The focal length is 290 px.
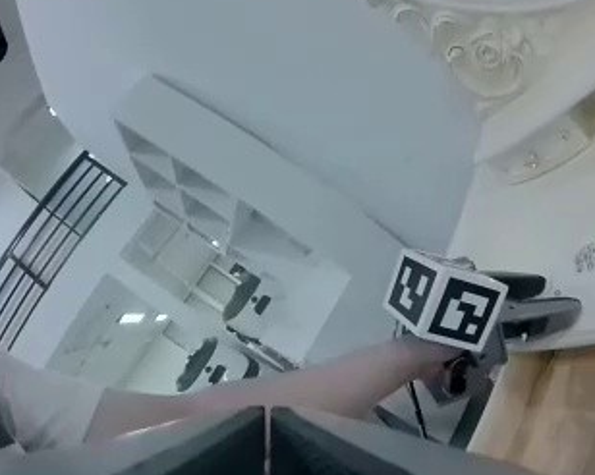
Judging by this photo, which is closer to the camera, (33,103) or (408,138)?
(408,138)

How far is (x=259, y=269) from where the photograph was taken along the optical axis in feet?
5.663

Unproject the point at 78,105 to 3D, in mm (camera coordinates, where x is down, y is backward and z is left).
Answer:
(-1103, -1883, 1722)

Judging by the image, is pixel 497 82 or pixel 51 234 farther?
pixel 51 234

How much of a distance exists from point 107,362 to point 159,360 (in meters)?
0.772

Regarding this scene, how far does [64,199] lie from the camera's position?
9.853 feet

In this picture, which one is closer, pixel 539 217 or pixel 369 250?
pixel 539 217

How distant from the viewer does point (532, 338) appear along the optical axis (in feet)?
0.800

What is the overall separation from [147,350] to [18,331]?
6.090 ft

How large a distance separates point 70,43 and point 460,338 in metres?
1.953

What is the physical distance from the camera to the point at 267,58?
0.746m

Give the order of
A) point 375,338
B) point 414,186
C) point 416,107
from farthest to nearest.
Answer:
point 375,338 → point 414,186 → point 416,107

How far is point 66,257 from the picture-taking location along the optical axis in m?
2.717

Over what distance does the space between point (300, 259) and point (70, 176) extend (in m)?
3.339

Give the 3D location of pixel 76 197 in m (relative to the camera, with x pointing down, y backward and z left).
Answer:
(-0.549, -3.081, 2.755)

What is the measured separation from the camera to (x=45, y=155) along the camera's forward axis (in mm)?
3153

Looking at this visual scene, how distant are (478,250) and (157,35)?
114.8 cm

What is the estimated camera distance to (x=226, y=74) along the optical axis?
88.0 cm

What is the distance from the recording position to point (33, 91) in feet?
9.435

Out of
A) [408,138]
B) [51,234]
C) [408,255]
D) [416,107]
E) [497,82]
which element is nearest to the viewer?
[408,255]

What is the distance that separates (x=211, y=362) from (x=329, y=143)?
1799mm

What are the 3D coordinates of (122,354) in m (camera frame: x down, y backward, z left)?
(1.589, -3.401, 2.392)

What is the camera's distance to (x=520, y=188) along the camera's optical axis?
46.4 centimetres
